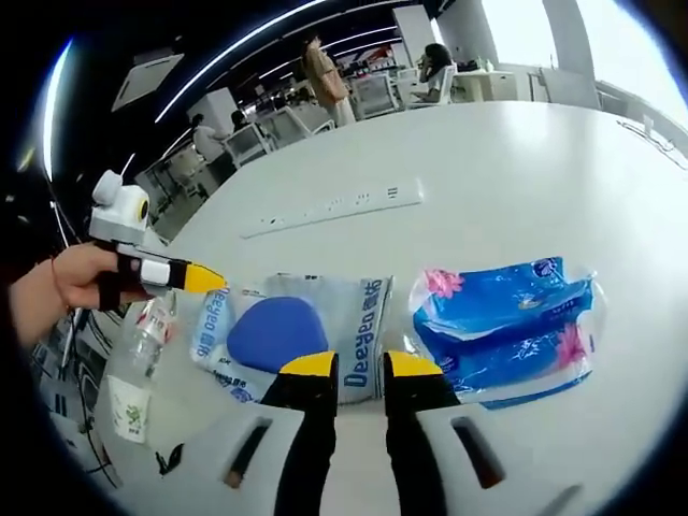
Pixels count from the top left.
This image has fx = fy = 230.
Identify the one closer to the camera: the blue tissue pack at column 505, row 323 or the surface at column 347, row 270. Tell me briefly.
The blue tissue pack at column 505, row 323, I think.
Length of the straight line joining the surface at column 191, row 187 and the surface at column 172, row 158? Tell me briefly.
It comes to 111.3 cm.
